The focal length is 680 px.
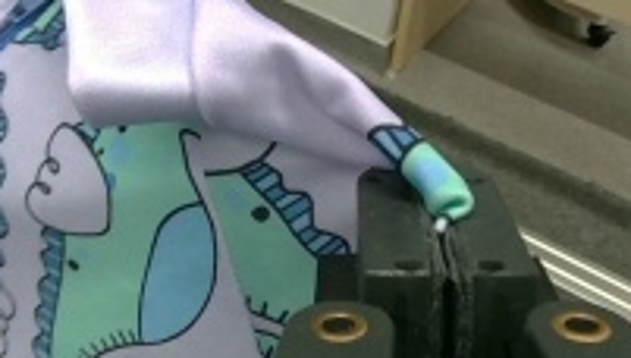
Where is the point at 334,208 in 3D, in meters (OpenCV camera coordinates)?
(0.004, 0.006, 0.129)

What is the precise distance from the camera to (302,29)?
1654mm

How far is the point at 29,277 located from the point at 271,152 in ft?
0.249

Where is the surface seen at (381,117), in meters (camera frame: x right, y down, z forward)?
(0.011, -0.010, 0.111)

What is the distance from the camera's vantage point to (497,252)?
0.273 feet

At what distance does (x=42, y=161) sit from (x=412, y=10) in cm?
141.8

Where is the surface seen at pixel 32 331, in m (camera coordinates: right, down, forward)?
(-0.068, 0.037, 0.171)

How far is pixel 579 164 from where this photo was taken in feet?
4.707

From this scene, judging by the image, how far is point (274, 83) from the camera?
4.82 inches

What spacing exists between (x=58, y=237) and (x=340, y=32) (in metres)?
1.498

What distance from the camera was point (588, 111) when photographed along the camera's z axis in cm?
156.5

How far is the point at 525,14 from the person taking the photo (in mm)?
1850

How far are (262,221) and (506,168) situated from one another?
1335 millimetres

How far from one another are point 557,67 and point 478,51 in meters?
0.202

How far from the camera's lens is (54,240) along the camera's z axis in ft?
0.543

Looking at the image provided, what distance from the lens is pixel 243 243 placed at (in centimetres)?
14.3

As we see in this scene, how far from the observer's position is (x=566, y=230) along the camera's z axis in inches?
51.10

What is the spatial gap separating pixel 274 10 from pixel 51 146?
1.564 metres
